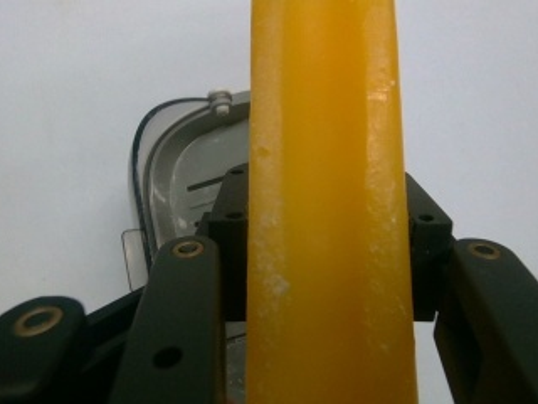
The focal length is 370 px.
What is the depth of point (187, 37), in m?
0.213
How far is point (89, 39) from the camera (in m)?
0.204
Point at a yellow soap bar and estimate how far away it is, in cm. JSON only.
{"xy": [328, 312], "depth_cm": 7.1}
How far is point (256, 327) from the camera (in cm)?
7.1
